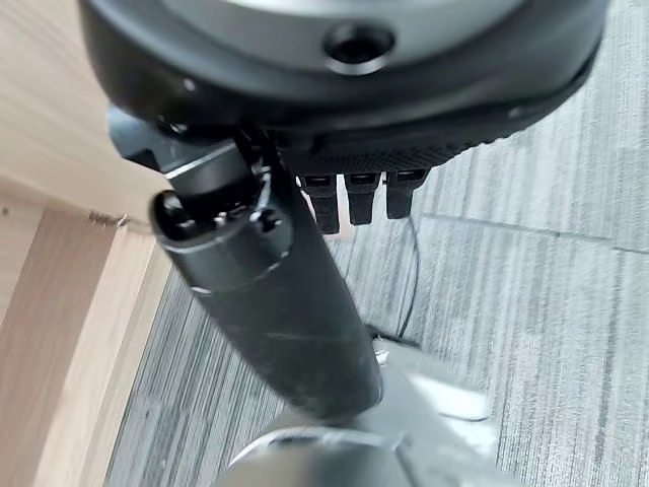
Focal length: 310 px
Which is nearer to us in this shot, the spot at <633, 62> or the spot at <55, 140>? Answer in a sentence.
I'd say the spot at <55, 140>.

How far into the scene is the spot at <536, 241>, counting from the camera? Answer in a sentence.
It's roughly 54.5 cm from the lens.

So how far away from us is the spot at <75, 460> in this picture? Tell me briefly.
58.9 cm, roughly.

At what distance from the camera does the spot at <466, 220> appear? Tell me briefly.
58.1 cm or so.

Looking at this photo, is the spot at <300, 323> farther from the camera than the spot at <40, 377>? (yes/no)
no

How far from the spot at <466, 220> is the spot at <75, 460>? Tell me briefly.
Around 88.6 cm.

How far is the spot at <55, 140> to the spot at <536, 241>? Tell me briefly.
Roughly 68.9 cm in a straight line.

